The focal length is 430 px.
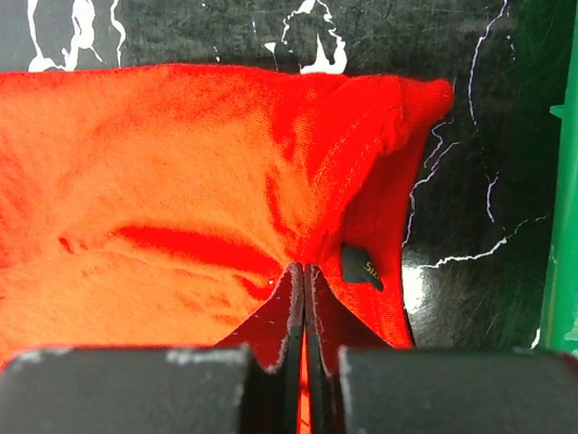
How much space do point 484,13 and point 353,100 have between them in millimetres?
46

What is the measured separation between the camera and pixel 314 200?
14.5 cm

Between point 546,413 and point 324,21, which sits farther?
point 324,21

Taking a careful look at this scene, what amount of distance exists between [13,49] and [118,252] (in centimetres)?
10.4

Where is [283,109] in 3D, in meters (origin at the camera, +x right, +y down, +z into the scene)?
(-0.002, -0.036, 0.142)

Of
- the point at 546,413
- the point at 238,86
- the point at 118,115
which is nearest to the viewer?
the point at 546,413

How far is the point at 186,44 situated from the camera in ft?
0.54

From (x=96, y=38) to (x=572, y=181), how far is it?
18.1 centimetres

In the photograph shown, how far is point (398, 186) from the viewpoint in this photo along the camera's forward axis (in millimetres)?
146

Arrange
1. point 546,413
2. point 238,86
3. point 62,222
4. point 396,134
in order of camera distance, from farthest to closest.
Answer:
point 62,222, point 238,86, point 396,134, point 546,413

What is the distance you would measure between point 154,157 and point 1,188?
0.314 ft

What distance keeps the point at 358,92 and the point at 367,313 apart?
8.3 cm

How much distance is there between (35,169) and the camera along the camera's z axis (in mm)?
203

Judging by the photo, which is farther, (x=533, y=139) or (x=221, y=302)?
(x=221, y=302)

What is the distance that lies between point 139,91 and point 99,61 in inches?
1.26

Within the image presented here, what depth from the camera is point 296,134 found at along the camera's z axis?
0.462 ft

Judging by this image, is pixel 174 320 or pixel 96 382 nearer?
pixel 96 382

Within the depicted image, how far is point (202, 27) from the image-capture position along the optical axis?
0.16 metres

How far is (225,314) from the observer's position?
0.632 feet

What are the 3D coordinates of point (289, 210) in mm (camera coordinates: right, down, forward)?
(0, -2, 154)

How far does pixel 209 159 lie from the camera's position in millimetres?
164

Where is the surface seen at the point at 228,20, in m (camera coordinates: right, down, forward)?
(-0.022, -0.071, 0.154)

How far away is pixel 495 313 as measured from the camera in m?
0.15
